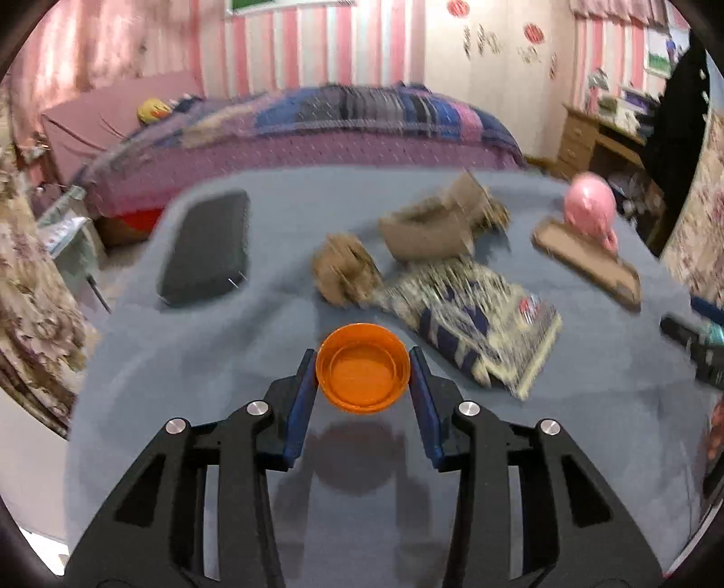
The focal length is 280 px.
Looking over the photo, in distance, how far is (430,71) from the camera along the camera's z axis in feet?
5.56

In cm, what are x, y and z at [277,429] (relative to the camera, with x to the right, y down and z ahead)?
(-2.4, 4.0, 6.9)

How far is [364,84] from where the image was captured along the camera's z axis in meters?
2.24

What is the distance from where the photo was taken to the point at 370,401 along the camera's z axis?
0.11 meters

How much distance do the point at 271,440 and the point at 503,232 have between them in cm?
28.3

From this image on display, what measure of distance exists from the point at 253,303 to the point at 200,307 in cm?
4.8

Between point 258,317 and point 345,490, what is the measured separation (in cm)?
12.0

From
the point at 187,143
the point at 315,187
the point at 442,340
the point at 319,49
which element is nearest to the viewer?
the point at 442,340

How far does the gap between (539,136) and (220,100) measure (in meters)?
3.12

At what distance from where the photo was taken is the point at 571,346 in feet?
0.53

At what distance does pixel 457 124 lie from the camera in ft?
2.81

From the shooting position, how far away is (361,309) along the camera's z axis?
0.620ft

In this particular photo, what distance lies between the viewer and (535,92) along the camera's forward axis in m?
1.72

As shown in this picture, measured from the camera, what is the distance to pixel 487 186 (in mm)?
313

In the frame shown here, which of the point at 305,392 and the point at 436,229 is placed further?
the point at 436,229

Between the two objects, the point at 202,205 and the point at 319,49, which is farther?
the point at 319,49

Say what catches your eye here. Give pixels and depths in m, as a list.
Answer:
- grey-blue table (190, 362): 0.146 m
- crumpled brown paper ball (345, 272): 0.173 m
- black phone (206, 247): 0.218 m
- patterned snack wrapper (480, 326): 0.162 m
- orange plastic cap (363, 373): 0.117 m

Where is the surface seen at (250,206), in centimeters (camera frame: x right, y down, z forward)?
(-12.4, -9.0, 28.6)
